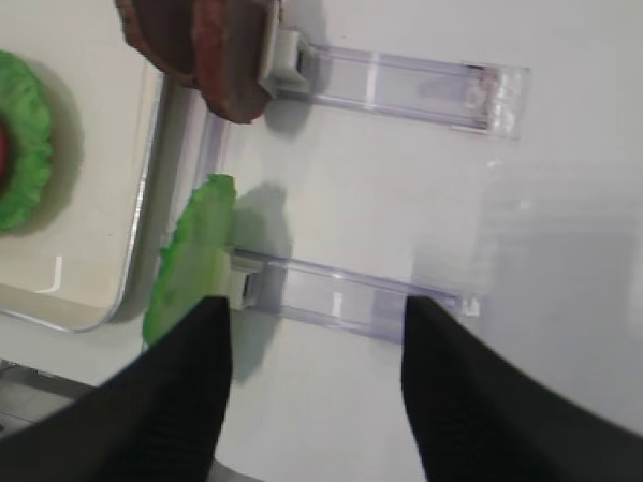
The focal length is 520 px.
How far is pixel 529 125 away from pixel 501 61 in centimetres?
3.8

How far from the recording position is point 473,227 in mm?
292

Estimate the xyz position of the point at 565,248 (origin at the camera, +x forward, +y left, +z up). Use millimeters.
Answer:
(284, -131, -4)

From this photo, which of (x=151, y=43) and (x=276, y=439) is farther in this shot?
(x=276, y=439)

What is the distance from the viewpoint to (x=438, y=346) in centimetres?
9.5

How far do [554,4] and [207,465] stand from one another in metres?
0.29

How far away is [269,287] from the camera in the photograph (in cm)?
31.1

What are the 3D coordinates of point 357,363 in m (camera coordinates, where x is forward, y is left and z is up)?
(0.304, -0.021, -0.070)

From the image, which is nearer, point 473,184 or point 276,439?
point 473,184

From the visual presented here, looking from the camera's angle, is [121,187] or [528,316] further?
[121,187]

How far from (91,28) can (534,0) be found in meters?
0.26

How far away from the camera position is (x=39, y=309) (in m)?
0.32

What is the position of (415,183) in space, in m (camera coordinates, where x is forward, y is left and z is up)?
(0.296, -0.053, 0.033)

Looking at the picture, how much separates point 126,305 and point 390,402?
17.0 centimetres

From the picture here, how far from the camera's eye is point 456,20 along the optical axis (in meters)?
0.29

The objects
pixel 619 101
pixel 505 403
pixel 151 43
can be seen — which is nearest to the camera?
pixel 505 403

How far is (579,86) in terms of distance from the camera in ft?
0.92

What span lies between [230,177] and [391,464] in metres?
0.18

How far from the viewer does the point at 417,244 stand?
297 mm

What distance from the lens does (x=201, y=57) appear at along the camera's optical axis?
0.22 meters

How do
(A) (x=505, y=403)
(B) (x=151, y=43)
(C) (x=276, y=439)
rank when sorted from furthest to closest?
(C) (x=276, y=439)
(B) (x=151, y=43)
(A) (x=505, y=403)

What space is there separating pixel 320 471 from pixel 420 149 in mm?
194

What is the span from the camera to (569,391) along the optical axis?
0.29 m
